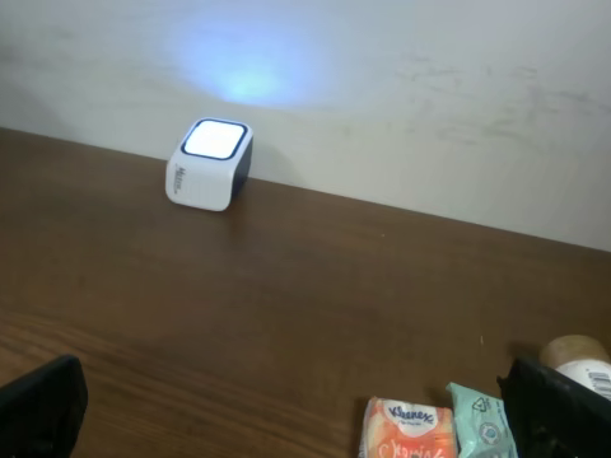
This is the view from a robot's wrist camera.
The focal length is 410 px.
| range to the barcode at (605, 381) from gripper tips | 29.2 cm. |
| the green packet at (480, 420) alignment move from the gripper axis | 12.2 cm to the right, then 15.1 cm down. |
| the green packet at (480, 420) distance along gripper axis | 11.7 cm. |
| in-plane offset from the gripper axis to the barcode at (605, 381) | 21.5 cm to the right, then 14.0 cm down. |
